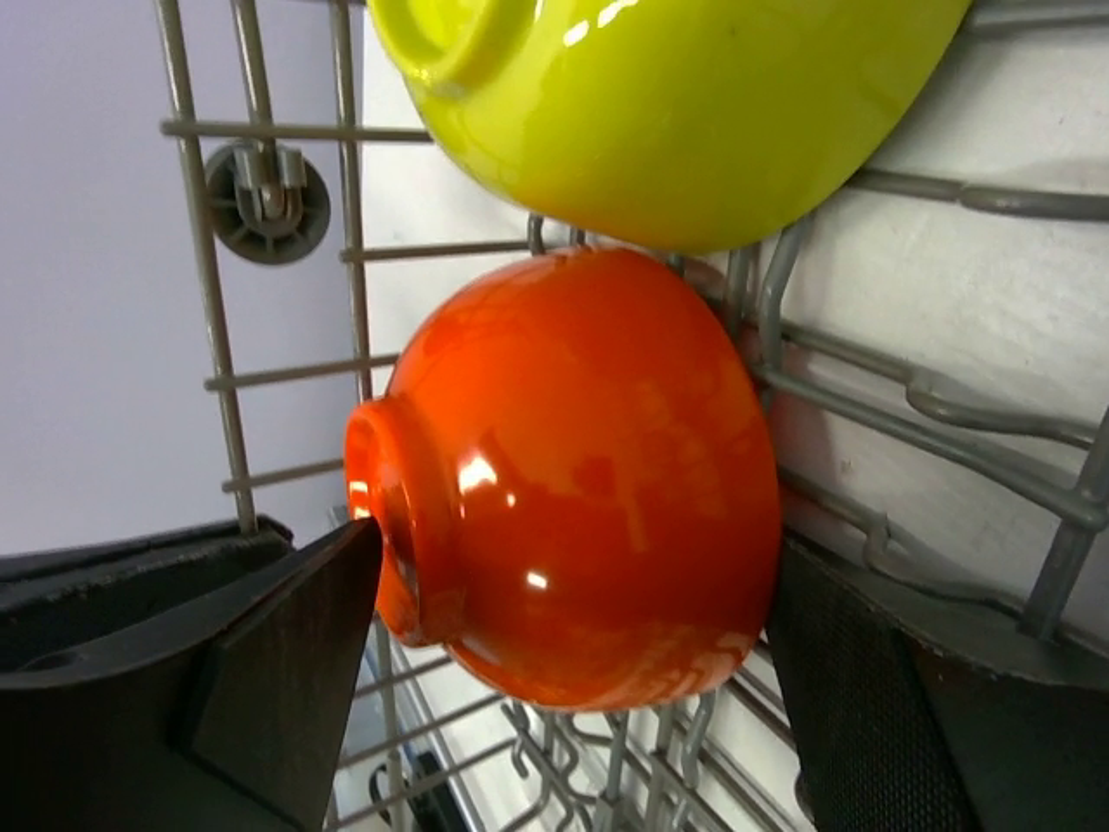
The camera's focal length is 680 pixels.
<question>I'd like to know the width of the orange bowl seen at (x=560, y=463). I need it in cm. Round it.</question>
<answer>7 centimetres</answer>
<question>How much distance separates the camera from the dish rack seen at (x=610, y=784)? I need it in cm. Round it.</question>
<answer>20 centimetres</answer>
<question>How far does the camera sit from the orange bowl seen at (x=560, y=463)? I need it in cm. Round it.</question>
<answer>11 centimetres</answer>
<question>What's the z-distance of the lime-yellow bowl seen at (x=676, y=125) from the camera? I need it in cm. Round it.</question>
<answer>9 centimetres</answer>
